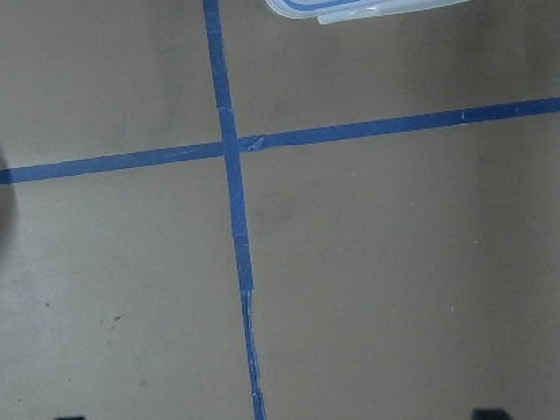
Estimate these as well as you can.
**Question:** How much farther off is pixel [263, 403] than pixel [6, 90], in cm?
**Answer:** 6.2 centimetres

**Question:** Pixel [449, 44] is how far from pixel [478, 231], in cm?
**Answer:** 13.2 centimetres

**Question:** Between pixel [50, 61] and pixel [395, 96], what's the distance, in cm?
**Answer:** 23.3 centimetres

**Question:** What is the distance between the camera and pixel [60, 347], in cm?
**Answer:** 44.4 centimetres

**Question:** how far is pixel [263, 403] from pixel [60, 347] in real life
I need it in cm.
**Answer:** 15.4 centimetres

**Question:** Estimate depth: pixel [50, 61]. I need it in cm.
**Answer:** 40.7 centimetres

**Question:** So how far away from us is pixel [395, 96] in this picture, in cm?
**Answer:** 43.6 centimetres

